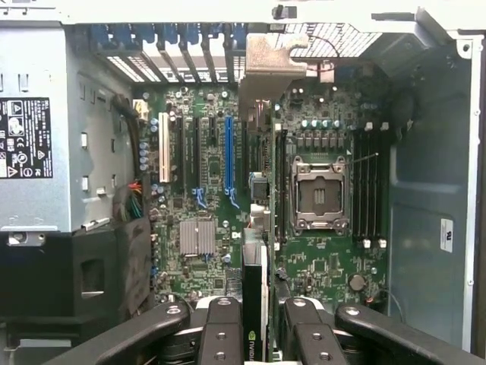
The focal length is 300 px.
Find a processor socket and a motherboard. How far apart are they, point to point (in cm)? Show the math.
Processor socket: at (320, 186), depth ≈ 38.4 cm
Motherboard: at (216, 166), depth ≈ 38.4 cm
Offset across the image ≈ 13.5 cm
Depth offset = 38.4 − 38.4 = 0.0 cm
Total distance = √(offset across the image² + depth offset²) = √(13.5² + 0.0²) = 13.5 cm
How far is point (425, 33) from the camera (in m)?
0.247
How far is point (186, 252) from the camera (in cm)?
38.0
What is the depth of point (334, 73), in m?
0.367
